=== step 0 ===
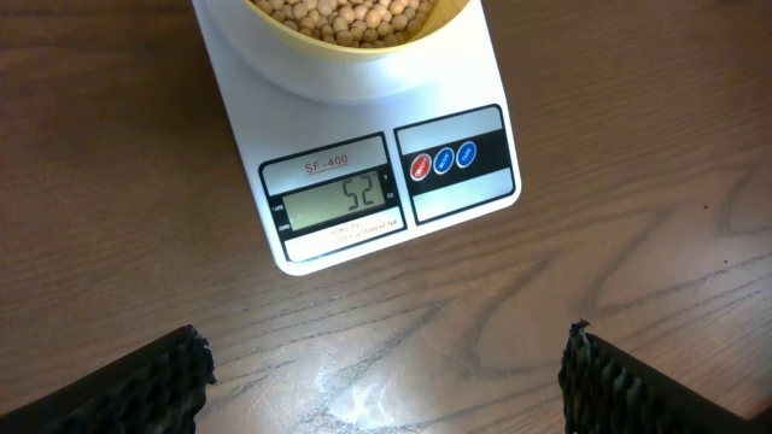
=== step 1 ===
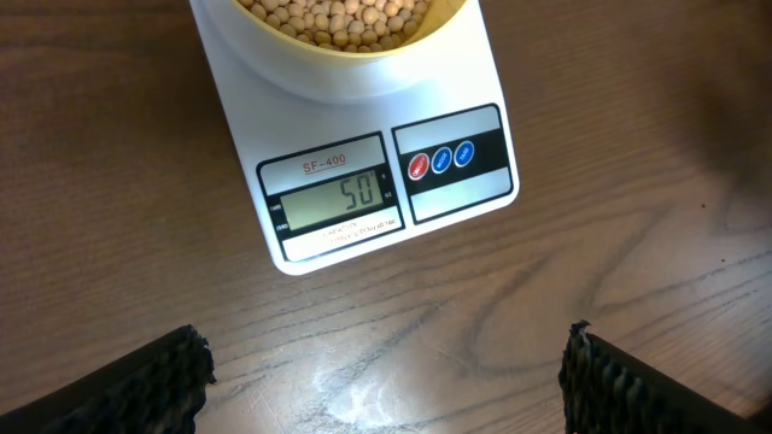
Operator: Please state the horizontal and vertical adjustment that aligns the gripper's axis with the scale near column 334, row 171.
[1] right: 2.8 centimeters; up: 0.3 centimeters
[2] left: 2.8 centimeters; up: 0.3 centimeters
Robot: 2
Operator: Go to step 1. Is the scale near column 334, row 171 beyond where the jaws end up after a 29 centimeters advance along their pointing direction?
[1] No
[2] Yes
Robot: 1
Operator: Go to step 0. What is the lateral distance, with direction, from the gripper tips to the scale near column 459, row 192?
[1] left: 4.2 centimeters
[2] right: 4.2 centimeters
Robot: 2
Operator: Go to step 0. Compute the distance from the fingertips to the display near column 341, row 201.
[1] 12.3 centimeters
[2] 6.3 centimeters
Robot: 1
